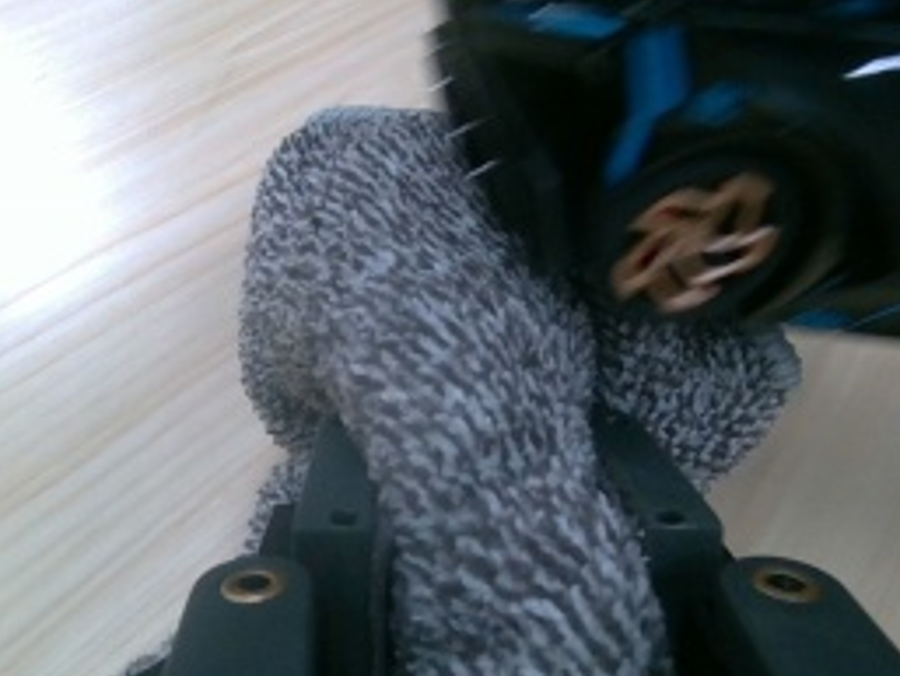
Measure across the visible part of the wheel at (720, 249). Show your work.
Real size ~ 2.0 cm
Endpoints: (718, 312), (726, 141)
Apparent size = sqrt((726 - 718)**2 + (312 - 141)**2) = 171 px
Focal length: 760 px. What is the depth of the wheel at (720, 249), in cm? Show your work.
Distance from the camera = focal length * real size / apparent size = 760 * 2.0 / 171 = 8.9 cm
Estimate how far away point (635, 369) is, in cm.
9.3
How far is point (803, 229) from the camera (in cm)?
8.6
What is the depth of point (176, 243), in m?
0.218
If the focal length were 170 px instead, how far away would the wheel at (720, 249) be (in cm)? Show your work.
Distance from the camera = focal length * real size / apparent size = 170 * 2.0 / 171 = 2.0 cm
